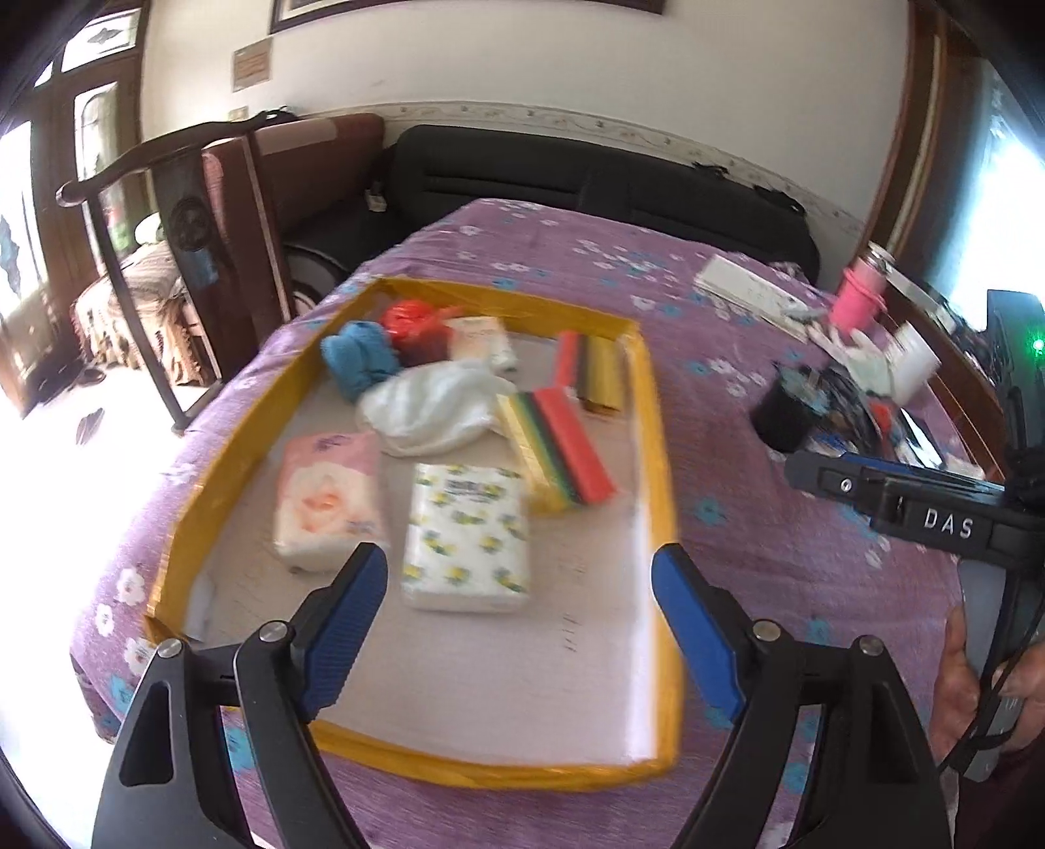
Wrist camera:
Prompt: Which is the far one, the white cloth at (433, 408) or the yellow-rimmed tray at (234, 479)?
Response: white cloth

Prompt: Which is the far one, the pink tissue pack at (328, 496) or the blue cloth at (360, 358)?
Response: blue cloth

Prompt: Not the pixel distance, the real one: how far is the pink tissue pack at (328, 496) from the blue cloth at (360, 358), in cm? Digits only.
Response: 10.2

